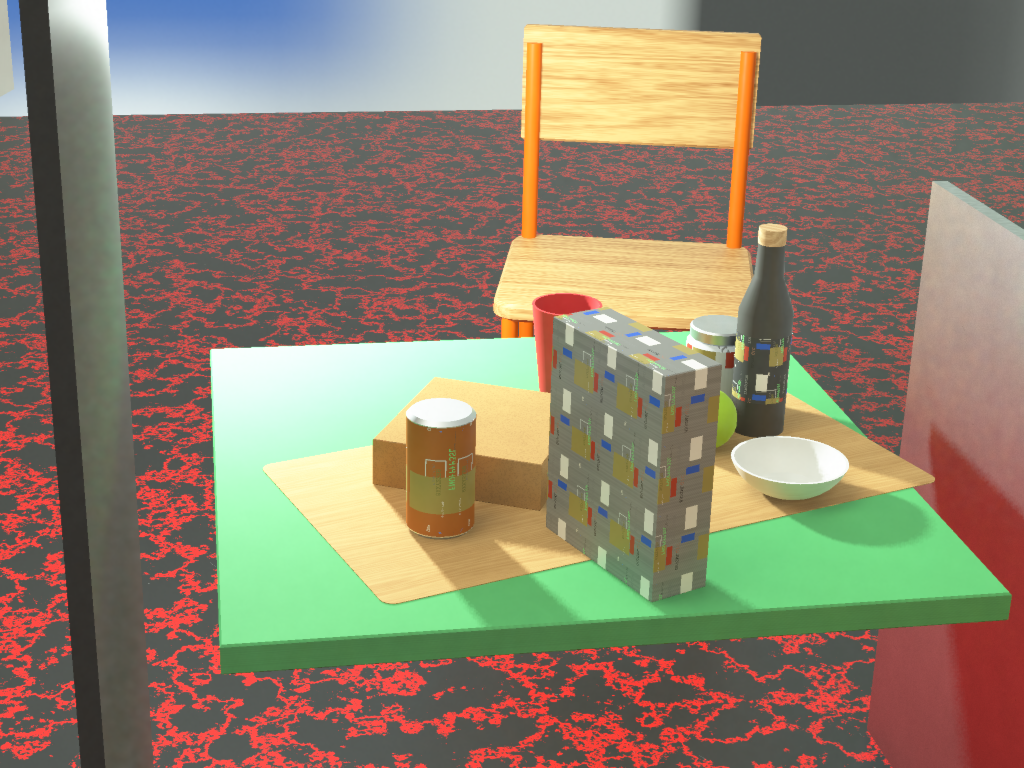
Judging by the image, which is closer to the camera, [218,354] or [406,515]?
[406,515]

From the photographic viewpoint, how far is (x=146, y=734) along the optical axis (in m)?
2.143

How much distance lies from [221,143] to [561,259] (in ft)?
9.517

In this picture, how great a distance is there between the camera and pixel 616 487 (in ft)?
5.009

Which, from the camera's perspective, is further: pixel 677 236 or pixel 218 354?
pixel 677 236

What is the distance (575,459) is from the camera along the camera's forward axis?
157.8 centimetres

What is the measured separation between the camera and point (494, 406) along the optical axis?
1796mm

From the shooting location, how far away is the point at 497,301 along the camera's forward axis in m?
2.820

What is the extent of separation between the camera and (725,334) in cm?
188.4

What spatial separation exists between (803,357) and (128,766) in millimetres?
2454

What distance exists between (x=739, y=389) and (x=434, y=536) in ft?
1.405

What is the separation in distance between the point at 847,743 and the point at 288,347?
1.008 m

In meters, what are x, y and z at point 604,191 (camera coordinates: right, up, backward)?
(0.285, 0.593, -5.226)

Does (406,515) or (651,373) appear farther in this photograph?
(406,515)

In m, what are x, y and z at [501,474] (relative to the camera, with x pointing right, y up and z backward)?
(-0.010, -0.089, -1.678)

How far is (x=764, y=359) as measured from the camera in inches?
72.04

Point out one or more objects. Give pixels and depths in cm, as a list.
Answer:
- box (632,450): 149.4 cm
- bowl (789,466): 177.5 cm

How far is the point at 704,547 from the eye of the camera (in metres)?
1.525
